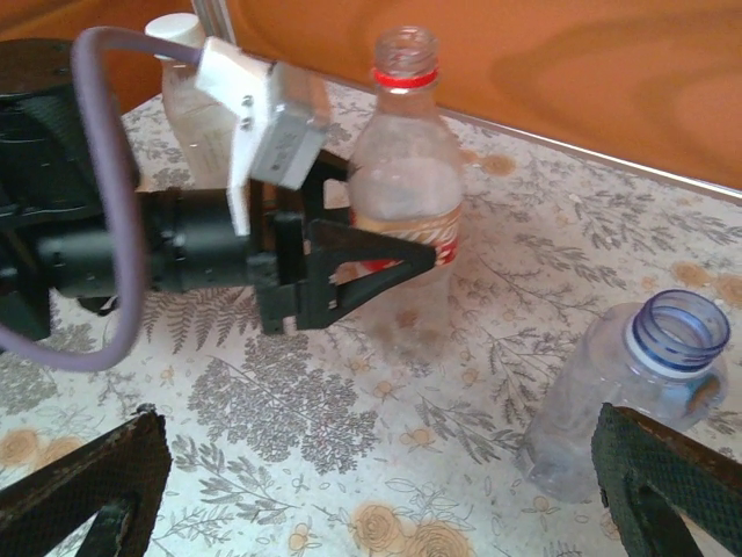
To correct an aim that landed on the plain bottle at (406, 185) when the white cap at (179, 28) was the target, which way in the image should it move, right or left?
left
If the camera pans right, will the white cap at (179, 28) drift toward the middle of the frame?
no
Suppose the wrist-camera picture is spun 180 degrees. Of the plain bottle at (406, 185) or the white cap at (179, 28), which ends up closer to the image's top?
the plain bottle
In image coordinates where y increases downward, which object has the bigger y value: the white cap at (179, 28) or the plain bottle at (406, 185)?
the plain bottle
